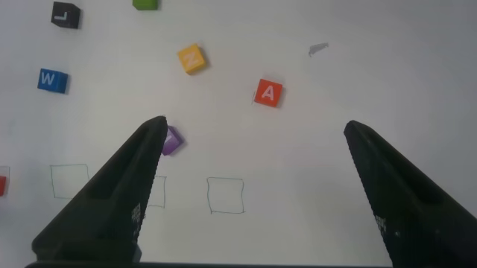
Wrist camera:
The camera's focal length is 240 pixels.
### To pan the camera from the block seen at x=54, y=79 toward the cube seen at x=191, y=56, which way should it turn, right or left?
(a) right (b) left
(a) right

### If the image's left-right axis were reversed, which side of the block seen at x=54, y=79 would the cube seen at x=191, y=56 be on: left or right?
(a) right (b) left
(b) left

